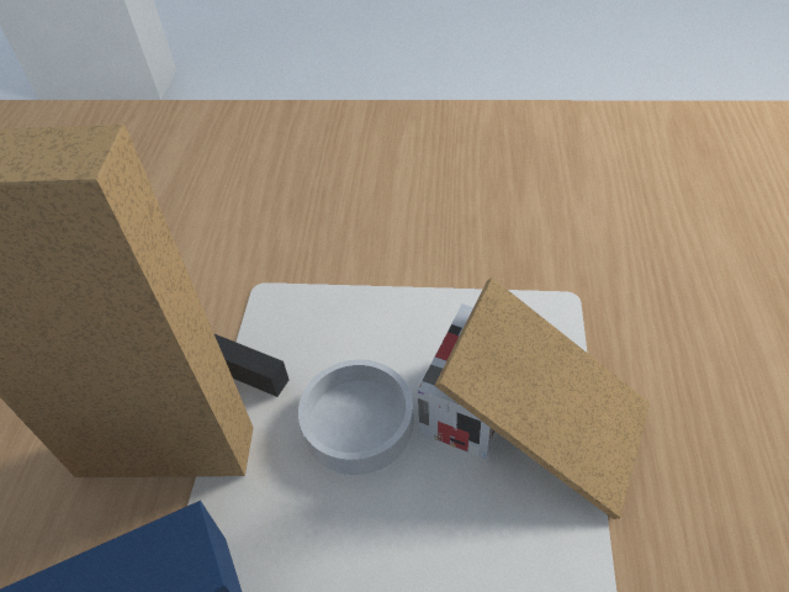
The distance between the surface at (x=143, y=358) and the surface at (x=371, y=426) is 6.6 in.
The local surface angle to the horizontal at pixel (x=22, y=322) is 90°.
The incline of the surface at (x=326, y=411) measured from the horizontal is 0°.
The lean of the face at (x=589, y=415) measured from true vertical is 57°.
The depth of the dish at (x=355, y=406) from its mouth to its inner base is 0.7 in.
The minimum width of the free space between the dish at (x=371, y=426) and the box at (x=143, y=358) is 1.3 in.
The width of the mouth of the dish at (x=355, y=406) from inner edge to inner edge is 2.6 in.
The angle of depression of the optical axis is 49°.
